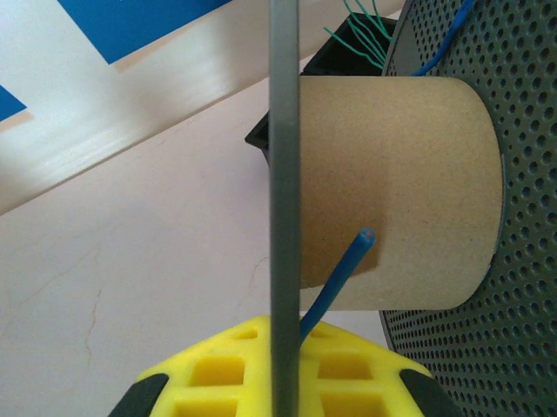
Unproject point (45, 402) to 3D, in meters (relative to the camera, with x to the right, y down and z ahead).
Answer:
(-0.262, 0.219, 0.381)

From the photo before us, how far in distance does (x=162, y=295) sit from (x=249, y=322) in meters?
0.358

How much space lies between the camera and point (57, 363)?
401 millimetres

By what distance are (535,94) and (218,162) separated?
0.437 m

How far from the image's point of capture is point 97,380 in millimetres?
378

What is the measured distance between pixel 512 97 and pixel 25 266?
1.959 ft

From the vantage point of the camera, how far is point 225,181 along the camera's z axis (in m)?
0.471

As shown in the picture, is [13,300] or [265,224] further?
[13,300]

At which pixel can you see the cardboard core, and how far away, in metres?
(391, 191), 0.091 metres

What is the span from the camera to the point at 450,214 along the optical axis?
0.093 meters

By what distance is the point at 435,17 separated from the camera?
131mm

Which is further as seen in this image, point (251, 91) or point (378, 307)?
point (251, 91)

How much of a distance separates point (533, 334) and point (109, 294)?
0.450 metres

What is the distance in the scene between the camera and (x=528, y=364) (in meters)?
0.085

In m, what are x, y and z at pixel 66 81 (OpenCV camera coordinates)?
(-0.282, -0.169, 0.450)

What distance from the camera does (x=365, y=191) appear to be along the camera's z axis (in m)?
0.091

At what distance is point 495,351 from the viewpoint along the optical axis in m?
0.097

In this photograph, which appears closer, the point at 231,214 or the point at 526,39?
the point at 526,39
